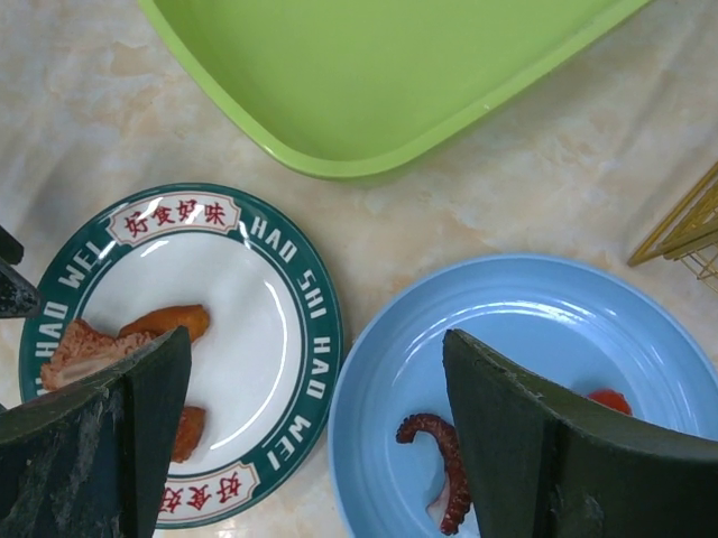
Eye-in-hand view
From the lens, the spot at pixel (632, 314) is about 0.265 meters away.
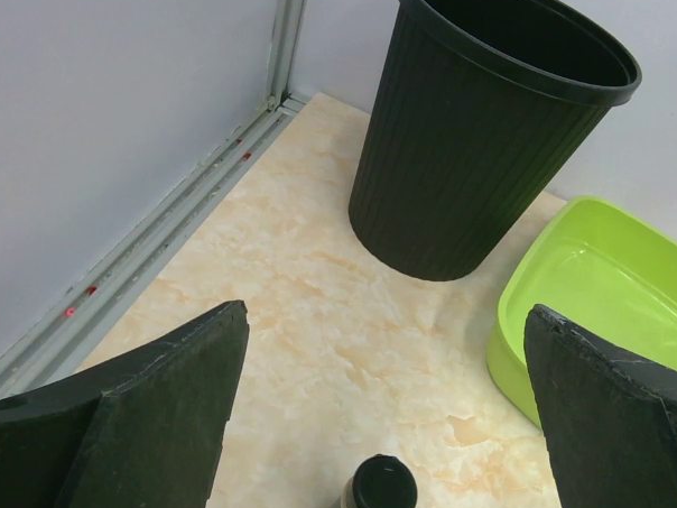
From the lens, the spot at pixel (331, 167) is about 0.654 meters away.
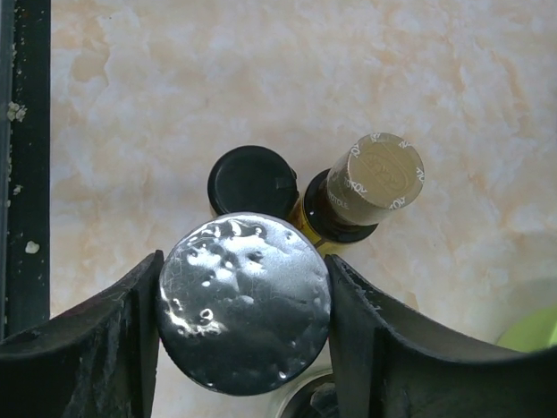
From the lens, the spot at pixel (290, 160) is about 0.292 meters away.
